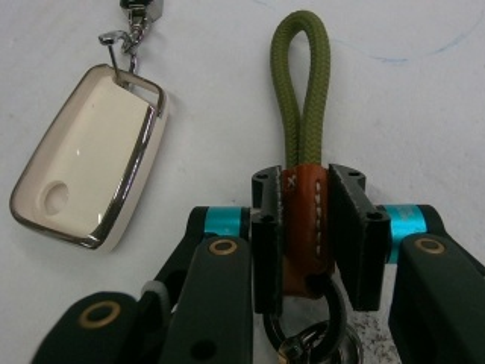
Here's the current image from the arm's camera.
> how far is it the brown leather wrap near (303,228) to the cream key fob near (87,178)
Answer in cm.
approx. 8.1 centimetres
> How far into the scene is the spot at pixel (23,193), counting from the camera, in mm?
approx. 122 millimetres
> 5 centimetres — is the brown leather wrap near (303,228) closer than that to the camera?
no
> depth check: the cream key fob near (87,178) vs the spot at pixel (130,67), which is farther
the spot at pixel (130,67)
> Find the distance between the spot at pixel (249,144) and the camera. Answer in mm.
approx. 126 millimetres
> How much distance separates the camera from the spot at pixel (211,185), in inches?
approx. 4.9 inches
